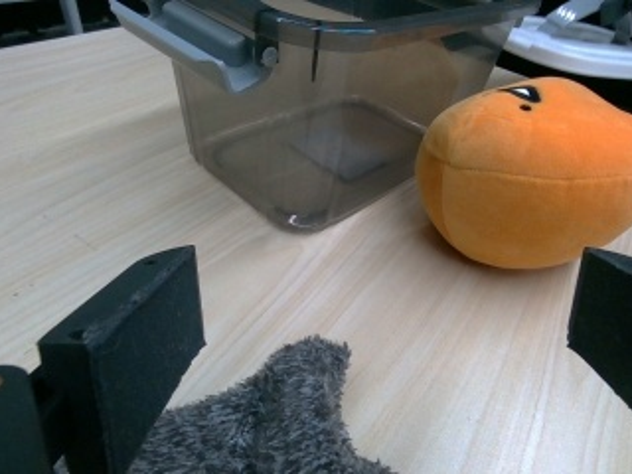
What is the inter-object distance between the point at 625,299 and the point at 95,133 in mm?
346

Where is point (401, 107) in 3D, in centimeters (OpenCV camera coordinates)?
(5.1, -7.6, 24.9)

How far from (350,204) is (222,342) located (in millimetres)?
120

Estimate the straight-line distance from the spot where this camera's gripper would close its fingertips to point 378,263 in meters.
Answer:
0.147

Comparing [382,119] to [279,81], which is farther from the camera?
[382,119]

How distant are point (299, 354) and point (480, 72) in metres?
0.239

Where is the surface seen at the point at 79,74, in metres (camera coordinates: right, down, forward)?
(-0.209, -0.145, 0.396)

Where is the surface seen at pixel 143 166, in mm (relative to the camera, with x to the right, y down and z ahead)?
(-118, -48, 305)

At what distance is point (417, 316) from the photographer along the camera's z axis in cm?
23.1

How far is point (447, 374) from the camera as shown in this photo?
8.09 inches

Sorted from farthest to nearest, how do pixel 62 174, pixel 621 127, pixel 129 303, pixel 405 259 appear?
1. pixel 62 174
2. pixel 405 259
3. pixel 621 127
4. pixel 129 303

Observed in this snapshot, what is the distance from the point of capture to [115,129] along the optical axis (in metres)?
0.336

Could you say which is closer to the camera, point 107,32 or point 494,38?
point 494,38

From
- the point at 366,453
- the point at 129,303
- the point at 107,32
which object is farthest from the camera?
the point at 107,32

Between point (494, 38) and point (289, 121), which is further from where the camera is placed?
point (494, 38)

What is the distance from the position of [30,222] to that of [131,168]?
0.070 meters

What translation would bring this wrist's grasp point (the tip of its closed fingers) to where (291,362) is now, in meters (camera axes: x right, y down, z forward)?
(-0.027, 0.042, 0.057)

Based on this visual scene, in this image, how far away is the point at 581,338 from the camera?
0.089 metres

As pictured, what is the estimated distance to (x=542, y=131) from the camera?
0.648 feet

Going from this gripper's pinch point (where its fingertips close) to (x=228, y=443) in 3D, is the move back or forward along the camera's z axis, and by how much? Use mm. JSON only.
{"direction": "forward", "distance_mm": 41}

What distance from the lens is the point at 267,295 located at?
0.760 ft

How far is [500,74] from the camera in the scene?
1.741ft

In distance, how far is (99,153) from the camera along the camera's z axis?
0.311 meters

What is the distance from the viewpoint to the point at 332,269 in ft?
0.821

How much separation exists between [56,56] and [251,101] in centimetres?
29.9

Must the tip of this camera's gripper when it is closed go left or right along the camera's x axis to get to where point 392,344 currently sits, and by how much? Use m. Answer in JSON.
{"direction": "right", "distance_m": 0.021}

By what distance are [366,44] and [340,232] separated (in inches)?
4.91
